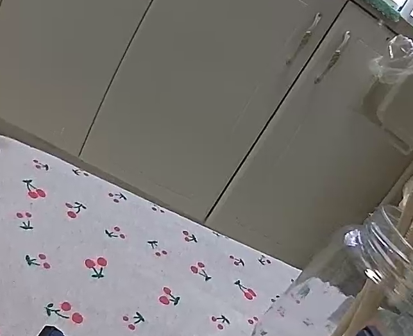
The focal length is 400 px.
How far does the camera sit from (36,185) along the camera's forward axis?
9.52 inches

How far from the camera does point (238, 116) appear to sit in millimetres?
925

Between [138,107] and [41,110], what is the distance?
263 millimetres

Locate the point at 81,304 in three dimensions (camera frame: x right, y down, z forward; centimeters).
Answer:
(-6.4, 6.7, 18.4)

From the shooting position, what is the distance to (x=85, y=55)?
0.898 m

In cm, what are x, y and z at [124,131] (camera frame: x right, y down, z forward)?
(-20.4, -9.3, 96.8)

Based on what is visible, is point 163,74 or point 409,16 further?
point 409,16

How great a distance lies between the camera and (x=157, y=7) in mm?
843

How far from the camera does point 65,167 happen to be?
0.276 metres

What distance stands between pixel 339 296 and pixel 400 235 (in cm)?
4.0

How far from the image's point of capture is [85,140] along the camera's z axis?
985 millimetres

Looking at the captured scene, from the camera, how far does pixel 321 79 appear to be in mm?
866

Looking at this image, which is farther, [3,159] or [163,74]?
[163,74]

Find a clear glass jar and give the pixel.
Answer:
(346,320)

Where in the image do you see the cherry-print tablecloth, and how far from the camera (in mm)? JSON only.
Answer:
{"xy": [108, 295], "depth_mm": 200}

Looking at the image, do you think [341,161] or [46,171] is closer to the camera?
[46,171]

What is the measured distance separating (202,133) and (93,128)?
27.7cm

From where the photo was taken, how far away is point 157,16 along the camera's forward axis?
85.1cm

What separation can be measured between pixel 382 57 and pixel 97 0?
2.149 ft
